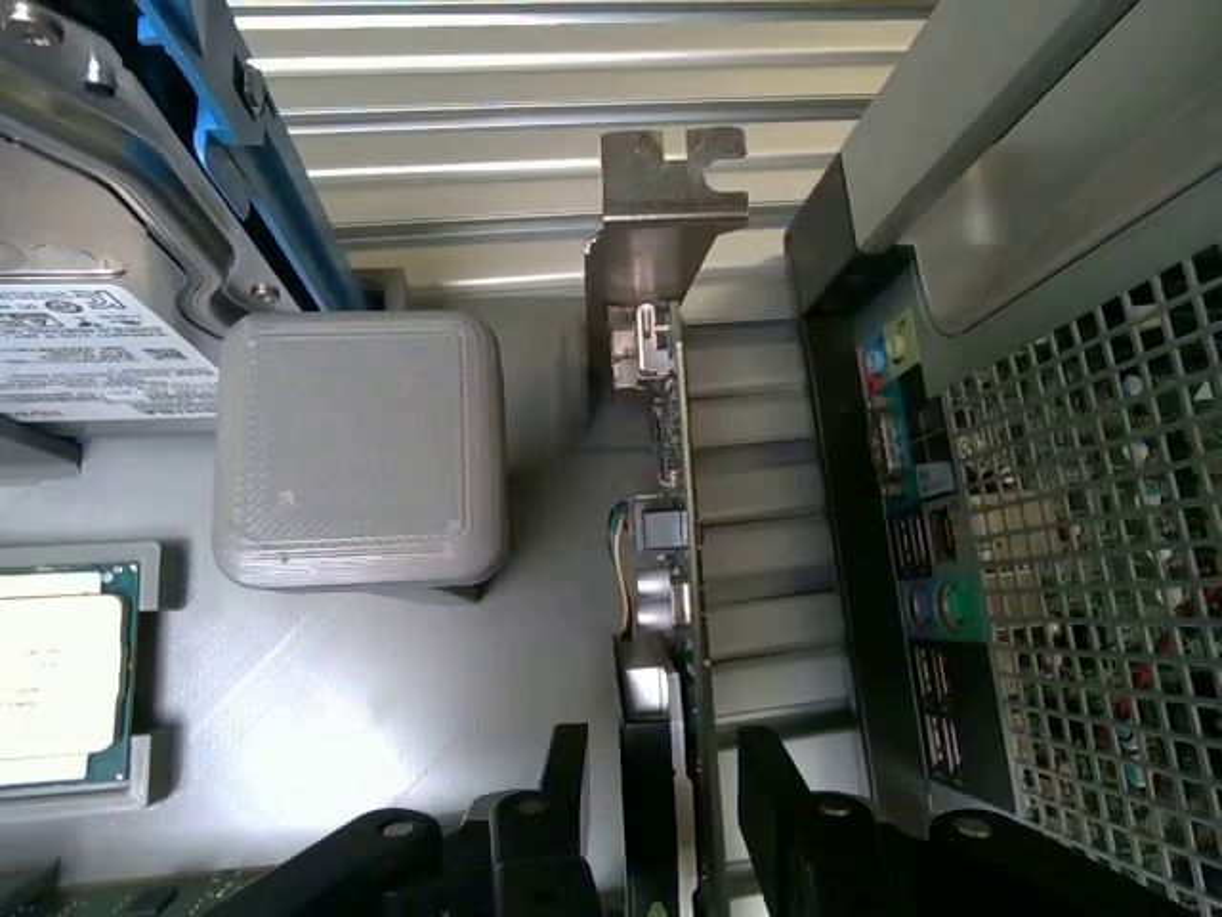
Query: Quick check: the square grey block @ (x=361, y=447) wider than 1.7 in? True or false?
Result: False
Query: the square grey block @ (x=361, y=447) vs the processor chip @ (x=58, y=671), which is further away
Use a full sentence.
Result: Of the square grey block @ (x=361, y=447) and the processor chip @ (x=58, y=671), the camera is farther from the processor chip.
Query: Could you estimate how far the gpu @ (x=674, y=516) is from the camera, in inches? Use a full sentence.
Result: In this image, the depth of the gpu @ (x=674, y=516) is roughly 5.3 in.
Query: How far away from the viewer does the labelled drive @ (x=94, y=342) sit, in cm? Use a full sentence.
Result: Relative to the camera, the labelled drive @ (x=94, y=342) sits at a depth of 13.8 cm.
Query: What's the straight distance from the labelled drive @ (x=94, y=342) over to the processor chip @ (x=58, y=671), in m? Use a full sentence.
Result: The labelled drive @ (x=94, y=342) and the processor chip @ (x=58, y=671) are 0.093 m apart.
